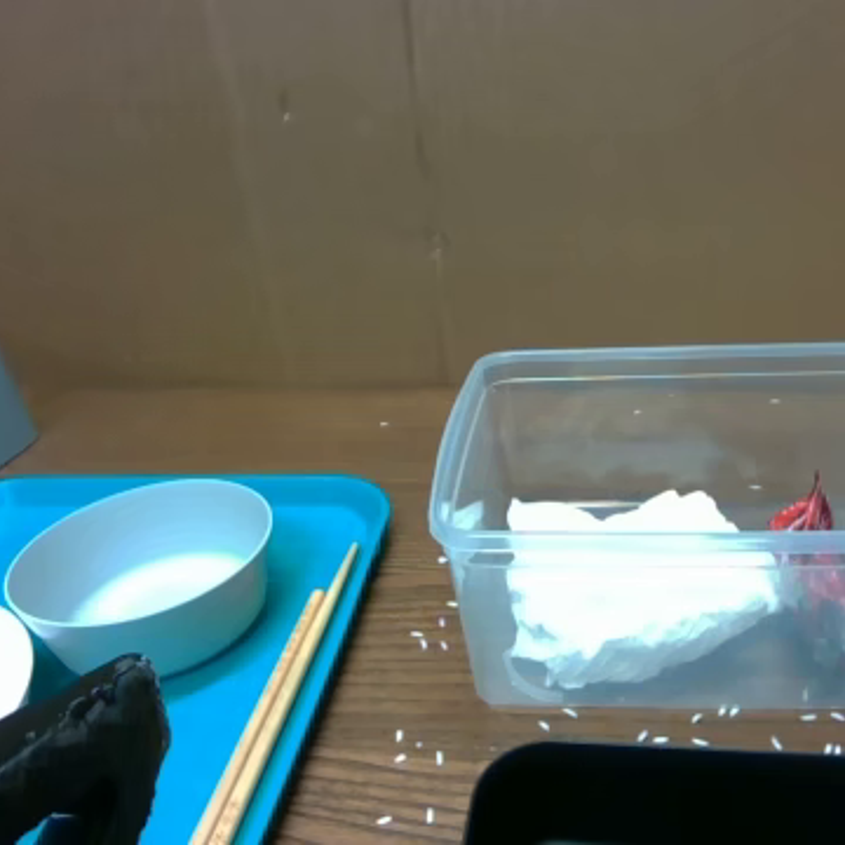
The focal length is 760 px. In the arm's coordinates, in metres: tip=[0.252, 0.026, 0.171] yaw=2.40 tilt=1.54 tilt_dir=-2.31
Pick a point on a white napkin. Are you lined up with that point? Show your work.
White napkin: pixel (637, 590)
Going straight down, the gripper lands: below the picture
Gap right in the picture ≈ 0.038 m
Gap up in the picture ≈ 0.162 m
Picture right, in the arm's axes = (cos(yaw), sin(yaw)) = (cos(2.40), sin(2.40)) = (-0.737, 0.675)
Picture up, in the arm's axes = (-sin(yaw), cos(yaw)) = (-0.675, -0.737)
Move = gap right * picture right + gap up * picture up = 0.038 * (-0.737, 0.675) + 0.162 * (-0.675, -0.737) = (-0.137, -0.094) m
New position = tip + move = (0.252, 0.026) + (-0.137, -0.094) = (0.115, -0.068) m
Length of the move = sqrt((-0.137)^2 + (-0.094)^2) = 0.166 m
Lined up (within 0.02 m)? 0.166 >= 0.02, so no
